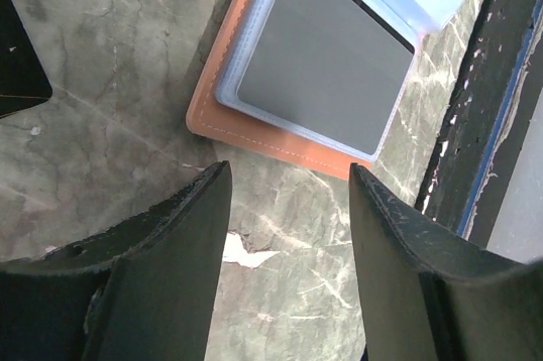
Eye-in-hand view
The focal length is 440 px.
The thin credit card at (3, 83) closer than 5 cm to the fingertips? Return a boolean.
False

